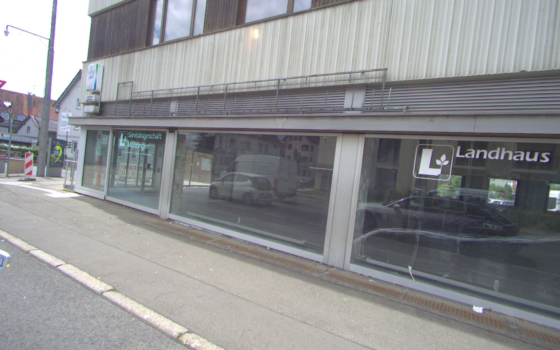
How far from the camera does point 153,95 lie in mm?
7846

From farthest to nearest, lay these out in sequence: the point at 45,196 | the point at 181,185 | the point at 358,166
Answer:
the point at 45,196 > the point at 181,185 > the point at 358,166

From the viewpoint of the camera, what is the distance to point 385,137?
185 inches

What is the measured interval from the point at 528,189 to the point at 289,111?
478 inches

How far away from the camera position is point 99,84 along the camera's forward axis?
9304 millimetres

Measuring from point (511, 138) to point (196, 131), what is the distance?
6.14 metres

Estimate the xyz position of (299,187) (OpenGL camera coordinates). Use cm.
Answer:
(72, -19, -1168)

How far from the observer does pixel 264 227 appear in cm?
741

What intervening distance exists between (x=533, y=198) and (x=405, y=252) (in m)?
9.43

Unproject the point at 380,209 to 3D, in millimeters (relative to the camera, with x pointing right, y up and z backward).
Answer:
(5191, -1346, -14996)

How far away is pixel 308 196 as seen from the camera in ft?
38.0

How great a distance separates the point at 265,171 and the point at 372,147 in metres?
7.48

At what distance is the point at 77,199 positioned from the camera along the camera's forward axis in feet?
29.9

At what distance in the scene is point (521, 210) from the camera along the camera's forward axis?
12022 mm

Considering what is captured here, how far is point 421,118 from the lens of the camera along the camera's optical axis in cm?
410

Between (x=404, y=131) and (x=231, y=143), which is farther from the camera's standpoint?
(x=231, y=143)

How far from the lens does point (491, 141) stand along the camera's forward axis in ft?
12.9

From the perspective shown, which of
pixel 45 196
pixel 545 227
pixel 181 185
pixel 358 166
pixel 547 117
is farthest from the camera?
pixel 545 227

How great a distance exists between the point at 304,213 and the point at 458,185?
764 cm

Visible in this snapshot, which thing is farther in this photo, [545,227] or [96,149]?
[545,227]

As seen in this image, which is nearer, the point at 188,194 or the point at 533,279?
the point at 533,279

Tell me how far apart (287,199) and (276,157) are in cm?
170

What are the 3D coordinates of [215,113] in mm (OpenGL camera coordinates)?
(-1445, 1487, -6382)
